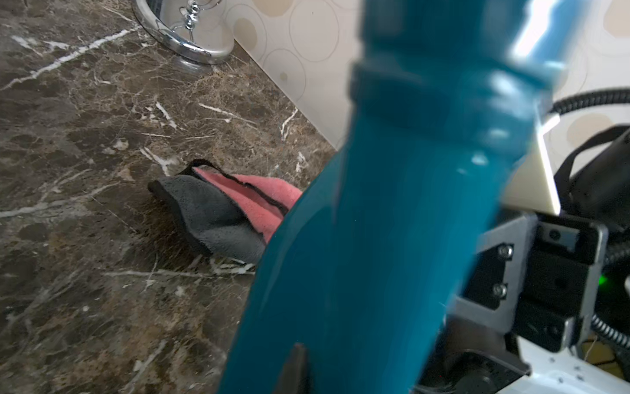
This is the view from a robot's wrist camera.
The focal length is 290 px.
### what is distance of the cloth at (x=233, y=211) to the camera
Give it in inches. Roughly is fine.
Roughly 13 inches.

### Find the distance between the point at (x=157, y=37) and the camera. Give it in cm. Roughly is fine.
Roughly 43 centimetres.

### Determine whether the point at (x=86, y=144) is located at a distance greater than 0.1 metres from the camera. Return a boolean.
True

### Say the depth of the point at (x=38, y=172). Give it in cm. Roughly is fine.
Roughly 27 centimetres.

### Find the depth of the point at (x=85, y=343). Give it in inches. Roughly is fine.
Roughly 9 inches.

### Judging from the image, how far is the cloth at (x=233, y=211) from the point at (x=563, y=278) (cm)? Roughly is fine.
Roughly 28 centimetres.

